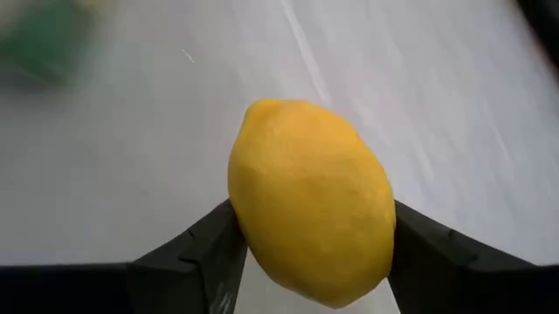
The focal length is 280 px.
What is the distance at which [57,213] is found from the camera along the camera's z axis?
0.213m

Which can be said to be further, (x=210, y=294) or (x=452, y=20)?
(x=452, y=20)

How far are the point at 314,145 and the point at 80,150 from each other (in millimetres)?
220

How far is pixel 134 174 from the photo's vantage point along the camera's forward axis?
0.702 ft

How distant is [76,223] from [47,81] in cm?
12.6

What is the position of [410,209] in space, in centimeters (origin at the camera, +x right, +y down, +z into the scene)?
(4.0, 1.6, 8.9)

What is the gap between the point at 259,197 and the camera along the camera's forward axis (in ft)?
0.259

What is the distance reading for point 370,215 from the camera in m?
0.077

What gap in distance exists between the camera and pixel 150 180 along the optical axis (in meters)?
0.212

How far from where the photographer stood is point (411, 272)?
0.077m

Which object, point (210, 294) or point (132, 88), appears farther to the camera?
point (132, 88)

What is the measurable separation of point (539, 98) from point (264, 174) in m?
0.225

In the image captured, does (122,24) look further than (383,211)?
Yes

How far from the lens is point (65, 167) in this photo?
0.220 meters

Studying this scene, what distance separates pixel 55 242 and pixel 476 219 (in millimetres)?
299

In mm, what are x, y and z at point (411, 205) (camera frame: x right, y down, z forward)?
(87, 31, 191)

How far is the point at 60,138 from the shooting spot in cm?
22.6

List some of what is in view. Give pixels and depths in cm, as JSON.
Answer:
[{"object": "yellow lemon", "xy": [311, 201], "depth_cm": 7.7}]
